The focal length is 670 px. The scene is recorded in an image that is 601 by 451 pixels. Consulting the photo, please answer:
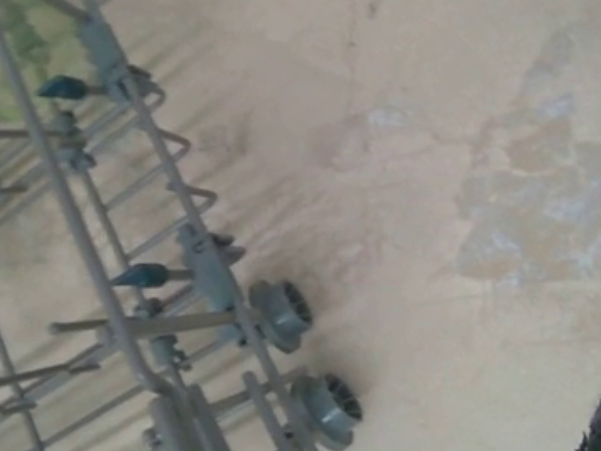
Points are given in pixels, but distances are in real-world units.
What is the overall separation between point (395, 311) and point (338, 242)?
0.042 metres

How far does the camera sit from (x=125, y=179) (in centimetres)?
36.5

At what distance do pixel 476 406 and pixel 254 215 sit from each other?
0.449 feet

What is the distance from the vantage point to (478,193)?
30.2 centimetres

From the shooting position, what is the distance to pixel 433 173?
0.310 metres

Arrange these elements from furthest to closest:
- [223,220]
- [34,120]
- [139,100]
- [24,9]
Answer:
1. [223,220]
2. [24,9]
3. [139,100]
4. [34,120]

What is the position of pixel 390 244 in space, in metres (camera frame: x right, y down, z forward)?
(0.042, 0.008, 0.313)

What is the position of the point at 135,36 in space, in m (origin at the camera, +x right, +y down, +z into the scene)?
(-0.094, -0.108, 0.372)

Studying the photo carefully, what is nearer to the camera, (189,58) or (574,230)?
(574,230)

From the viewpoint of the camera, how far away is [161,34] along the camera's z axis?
36.6 cm

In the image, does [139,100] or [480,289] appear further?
[480,289]

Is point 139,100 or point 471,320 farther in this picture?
point 471,320

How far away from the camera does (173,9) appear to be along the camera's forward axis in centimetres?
36.5

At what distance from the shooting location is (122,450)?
1.154 ft

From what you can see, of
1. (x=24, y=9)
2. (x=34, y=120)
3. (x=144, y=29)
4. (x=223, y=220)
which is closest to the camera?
(x=34, y=120)

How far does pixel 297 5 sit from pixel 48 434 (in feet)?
0.891

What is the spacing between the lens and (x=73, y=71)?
0.352 m

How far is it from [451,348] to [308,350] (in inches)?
2.65

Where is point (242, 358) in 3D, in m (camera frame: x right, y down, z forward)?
(-0.029, 0.066, 0.332)

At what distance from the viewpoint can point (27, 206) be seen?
387 millimetres

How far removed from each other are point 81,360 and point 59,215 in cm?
8.4

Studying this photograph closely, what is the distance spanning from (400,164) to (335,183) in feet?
0.109

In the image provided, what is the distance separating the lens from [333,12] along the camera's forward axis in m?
0.333
